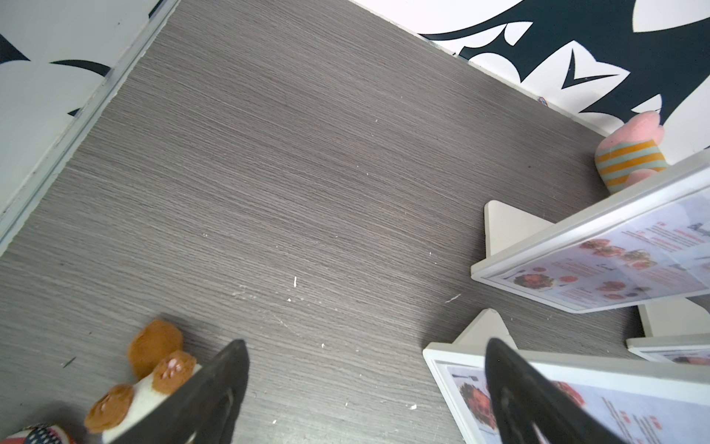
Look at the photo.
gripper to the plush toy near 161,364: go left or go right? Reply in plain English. With respect to the fingers, the plush toy near 161,364 is located on the left.
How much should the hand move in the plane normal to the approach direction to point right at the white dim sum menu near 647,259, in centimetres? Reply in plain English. To center the white dim sum menu near 647,259 on the tool axis, the gripper moves 24.2 cm to the right and 4.0 cm down.
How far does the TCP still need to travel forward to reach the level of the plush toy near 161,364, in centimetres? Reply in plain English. The approach-axis offset between the TCP and the plush toy near 161,364 is 6.0 cm.
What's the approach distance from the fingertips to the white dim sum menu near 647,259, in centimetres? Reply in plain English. The approach depth from the fingertips to the white dim sum menu near 647,259 is about 10.8 cm.
